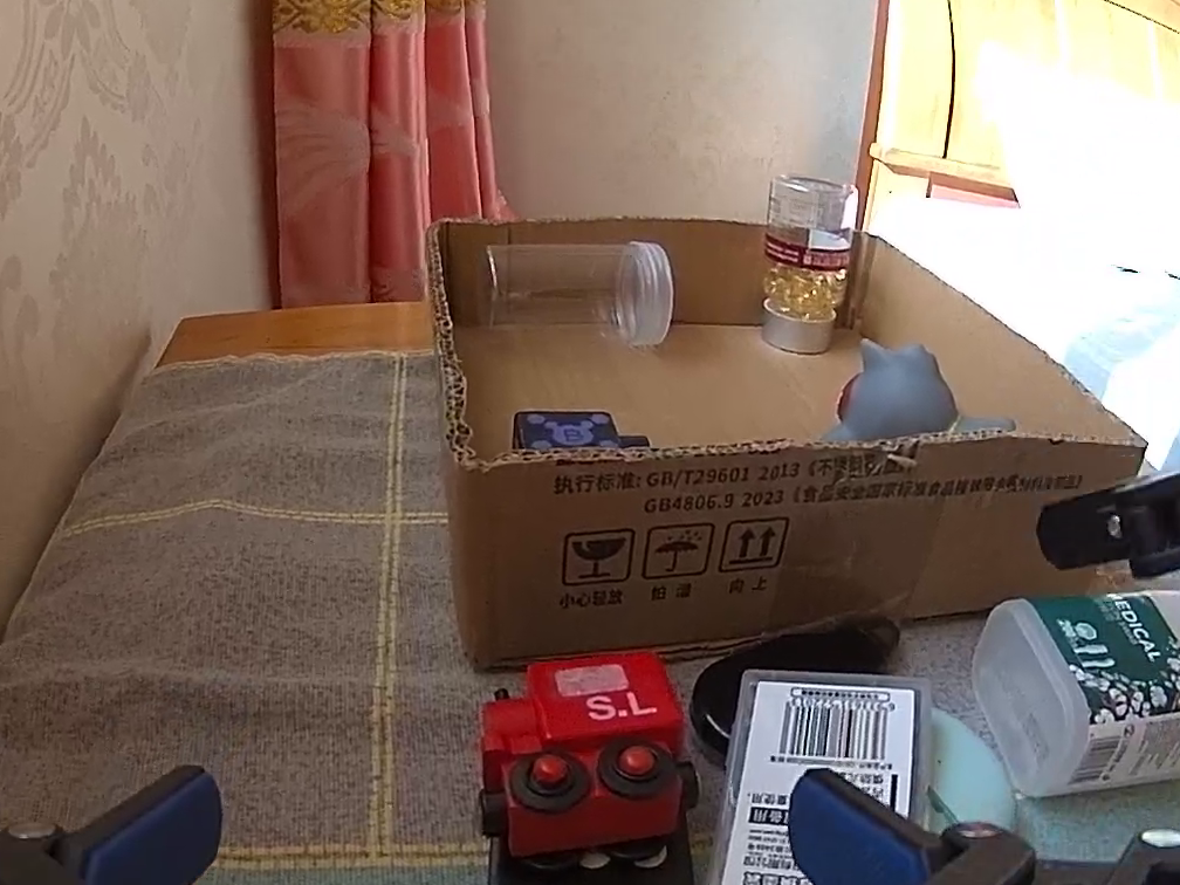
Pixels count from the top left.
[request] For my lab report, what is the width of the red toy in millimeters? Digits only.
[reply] 47
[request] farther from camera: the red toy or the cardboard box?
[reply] cardboard box
